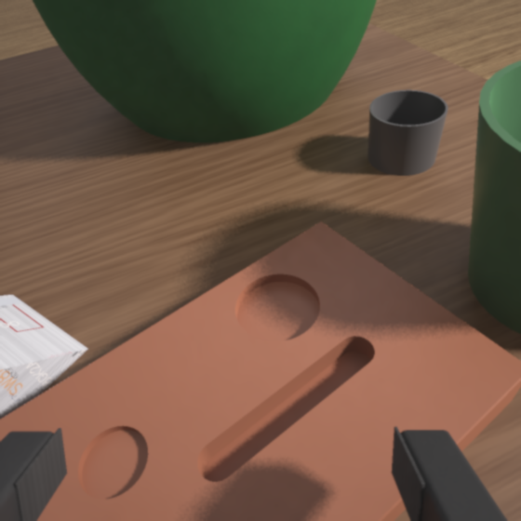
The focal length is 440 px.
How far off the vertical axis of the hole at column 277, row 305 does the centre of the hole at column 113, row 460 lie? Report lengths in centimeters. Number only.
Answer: 7
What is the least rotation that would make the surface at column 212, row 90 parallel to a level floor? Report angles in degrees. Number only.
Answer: 71
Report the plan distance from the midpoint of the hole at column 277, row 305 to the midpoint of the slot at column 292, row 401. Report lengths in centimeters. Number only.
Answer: 4
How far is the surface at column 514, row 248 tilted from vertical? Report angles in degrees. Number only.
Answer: 10
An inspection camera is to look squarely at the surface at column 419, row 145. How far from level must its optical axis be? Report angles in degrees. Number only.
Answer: 2
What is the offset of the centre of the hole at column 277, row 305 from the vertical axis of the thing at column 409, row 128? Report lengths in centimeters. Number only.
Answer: 14
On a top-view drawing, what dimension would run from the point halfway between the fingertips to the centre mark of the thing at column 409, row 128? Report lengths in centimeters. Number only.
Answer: 20
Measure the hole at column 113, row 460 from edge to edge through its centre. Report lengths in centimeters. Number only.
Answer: 2
